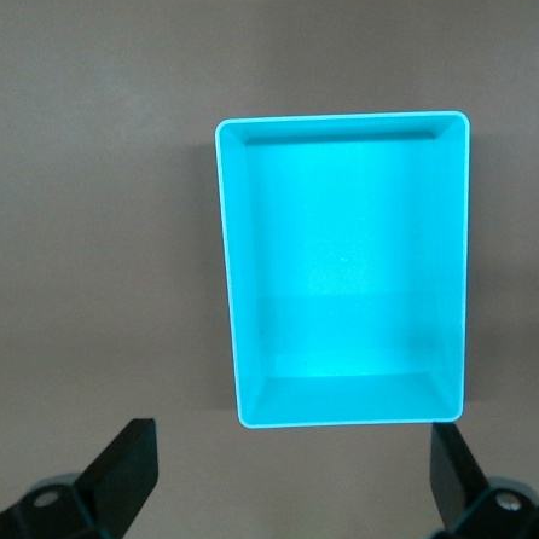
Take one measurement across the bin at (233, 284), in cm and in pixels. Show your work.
Physical span ≈ 23.6 cm
Edge pixels: (226, 274), (466, 266)
Span in pixels = √((466 - 226)² + (274 - 266)²) = 240 px
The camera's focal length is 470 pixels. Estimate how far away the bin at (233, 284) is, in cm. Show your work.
Distance from the camera = focal length · physical span / span in pixels = 470 · 23.6 / 240 = 46.2 cm
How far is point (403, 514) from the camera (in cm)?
62.5
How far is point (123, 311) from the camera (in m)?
0.58
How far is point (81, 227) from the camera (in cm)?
56.0
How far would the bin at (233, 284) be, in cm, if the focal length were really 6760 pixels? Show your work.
Distance from the camera = focal length · physical span / span in pixels = 6760 · 23.6 / 240 = 664.7 cm
